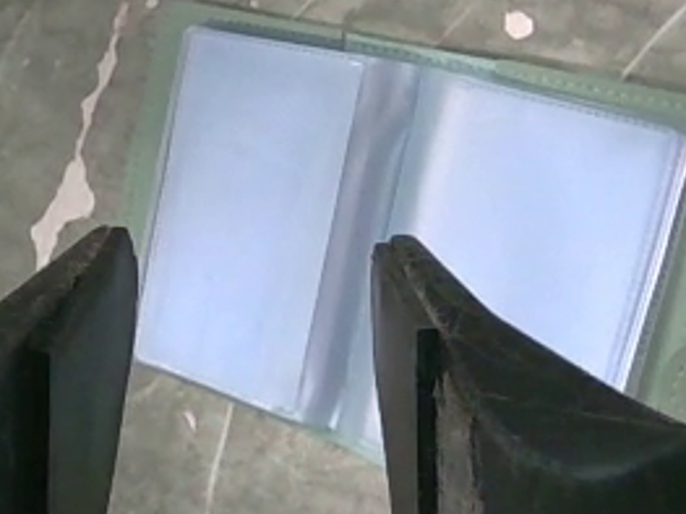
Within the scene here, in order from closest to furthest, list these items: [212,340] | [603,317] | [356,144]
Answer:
[603,317]
[356,144]
[212,340]

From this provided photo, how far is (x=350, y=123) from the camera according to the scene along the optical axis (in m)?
0.256

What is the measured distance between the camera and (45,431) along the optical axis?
0.096 m

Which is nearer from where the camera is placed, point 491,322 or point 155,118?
point 491,322

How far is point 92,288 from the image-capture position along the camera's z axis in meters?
0.120

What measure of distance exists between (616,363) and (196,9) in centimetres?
14.7

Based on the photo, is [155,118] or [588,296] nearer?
[588,296]

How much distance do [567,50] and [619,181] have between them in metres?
0.034

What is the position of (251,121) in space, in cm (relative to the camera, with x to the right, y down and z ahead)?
(-2.4, -3.6, 26.7)

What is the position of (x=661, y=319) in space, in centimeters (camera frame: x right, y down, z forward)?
(7.0, 1.3, 23.4)

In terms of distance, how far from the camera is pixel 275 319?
27.2 cm

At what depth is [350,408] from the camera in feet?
0.871

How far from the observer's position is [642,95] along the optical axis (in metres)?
0.229

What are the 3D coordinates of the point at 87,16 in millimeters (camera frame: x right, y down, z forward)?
(-78, -73, 305)

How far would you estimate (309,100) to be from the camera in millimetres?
254

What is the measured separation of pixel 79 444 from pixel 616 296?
15.4cm

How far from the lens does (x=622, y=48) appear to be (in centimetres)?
23.5

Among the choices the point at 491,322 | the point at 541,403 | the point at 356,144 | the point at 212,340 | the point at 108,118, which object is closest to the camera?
the point at 541,403

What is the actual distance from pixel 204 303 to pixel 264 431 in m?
0.038

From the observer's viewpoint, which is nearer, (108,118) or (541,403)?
(541,403)

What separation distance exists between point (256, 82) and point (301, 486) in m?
0.107

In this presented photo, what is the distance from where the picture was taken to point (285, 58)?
25.7cm

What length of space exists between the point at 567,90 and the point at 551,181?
0.85 inches
